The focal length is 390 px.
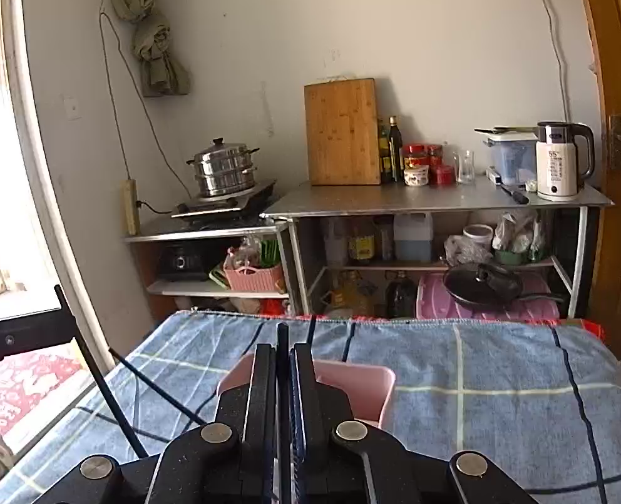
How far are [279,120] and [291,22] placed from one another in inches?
17.93

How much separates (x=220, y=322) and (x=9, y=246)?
3.37m

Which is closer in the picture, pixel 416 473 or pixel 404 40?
pixel 416 473

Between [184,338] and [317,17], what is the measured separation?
4.628 ft

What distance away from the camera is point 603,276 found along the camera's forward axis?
112.5cm

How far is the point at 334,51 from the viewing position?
4.809 ft

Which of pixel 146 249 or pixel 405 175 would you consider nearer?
pixel 405 175

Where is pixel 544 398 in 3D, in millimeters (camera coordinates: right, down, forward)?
(296, 178, 392)

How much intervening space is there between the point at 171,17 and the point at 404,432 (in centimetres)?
194.5

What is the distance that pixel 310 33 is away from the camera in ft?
4.79

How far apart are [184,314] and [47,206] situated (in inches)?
35.95

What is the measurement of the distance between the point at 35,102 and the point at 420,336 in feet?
4.65

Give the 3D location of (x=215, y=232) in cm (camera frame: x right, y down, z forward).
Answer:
(-33.5, -7.1, 133.9)

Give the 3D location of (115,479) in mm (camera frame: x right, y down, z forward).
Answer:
(-38, 46, 60)

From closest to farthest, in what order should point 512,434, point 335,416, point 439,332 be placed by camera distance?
1. point 335,416
2. point 512,434
3. point 439,332

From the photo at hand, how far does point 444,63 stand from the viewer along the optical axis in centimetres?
135.5

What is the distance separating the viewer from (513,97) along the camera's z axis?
51.73 inches

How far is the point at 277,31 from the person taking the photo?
1.49 meters

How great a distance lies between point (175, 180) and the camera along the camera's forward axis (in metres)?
1.79

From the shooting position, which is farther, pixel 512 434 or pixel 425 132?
pixel 425 132

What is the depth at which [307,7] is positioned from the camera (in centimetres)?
141.3

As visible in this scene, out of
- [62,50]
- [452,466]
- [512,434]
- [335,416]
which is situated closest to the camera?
[452,466]

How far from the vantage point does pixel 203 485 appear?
63 mm
